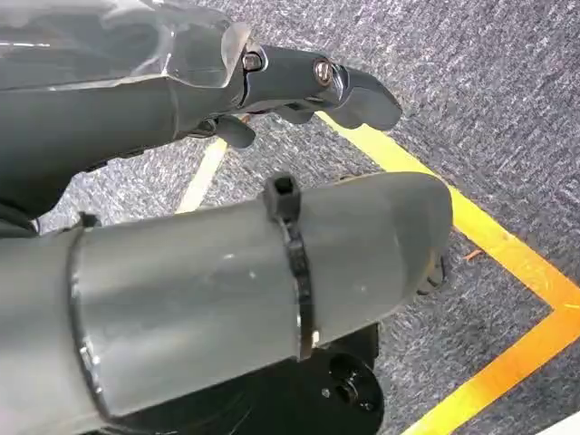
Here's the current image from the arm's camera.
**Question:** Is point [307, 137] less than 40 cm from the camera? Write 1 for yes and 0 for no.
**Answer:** 0

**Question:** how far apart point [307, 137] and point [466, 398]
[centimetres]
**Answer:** ~48.2 cm

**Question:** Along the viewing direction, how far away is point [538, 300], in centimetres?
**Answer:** ~50.5 cm

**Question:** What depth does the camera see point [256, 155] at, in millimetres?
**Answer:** ~724 mm

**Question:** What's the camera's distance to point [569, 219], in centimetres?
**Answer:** ~47.6 cm

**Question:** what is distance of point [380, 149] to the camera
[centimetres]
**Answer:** ~59.8 cm

